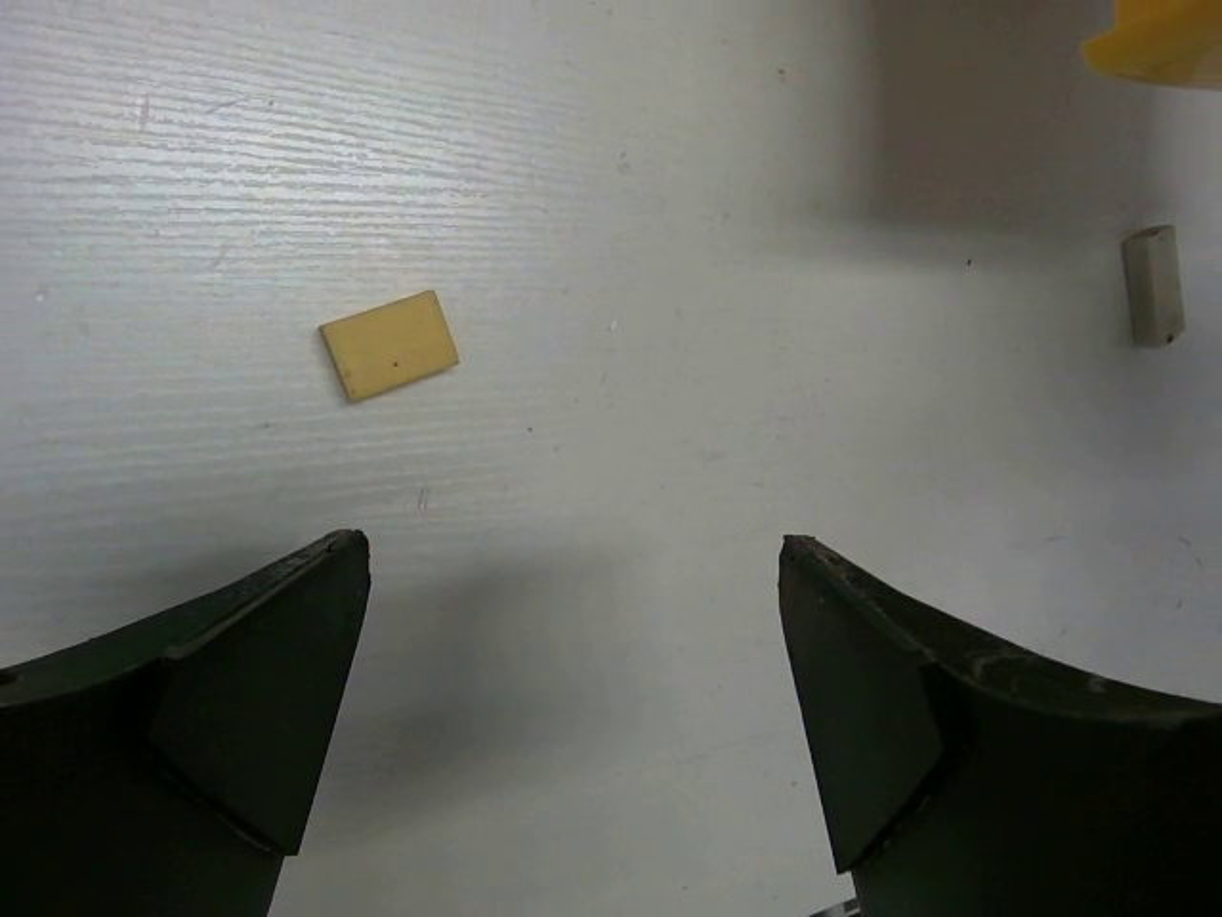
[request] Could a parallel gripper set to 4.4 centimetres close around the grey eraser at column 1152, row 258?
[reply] yes
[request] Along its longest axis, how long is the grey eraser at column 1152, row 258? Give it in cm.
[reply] It's about 5.6 centimetres long.
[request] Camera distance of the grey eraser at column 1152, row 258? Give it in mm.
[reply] Somewhere near 342 millimetres.
